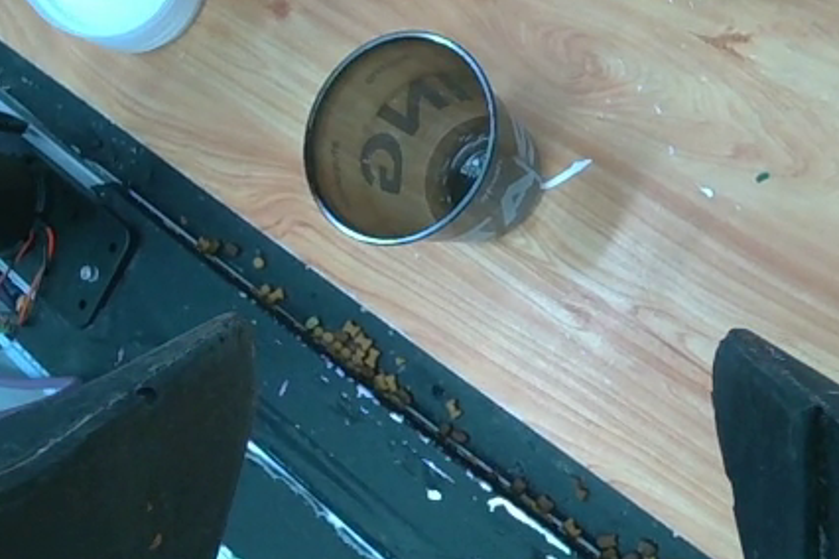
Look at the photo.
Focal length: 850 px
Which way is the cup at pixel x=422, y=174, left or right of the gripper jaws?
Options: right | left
left
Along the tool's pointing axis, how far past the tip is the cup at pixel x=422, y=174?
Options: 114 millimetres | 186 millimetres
186 millimetres
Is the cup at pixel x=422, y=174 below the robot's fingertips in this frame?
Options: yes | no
no
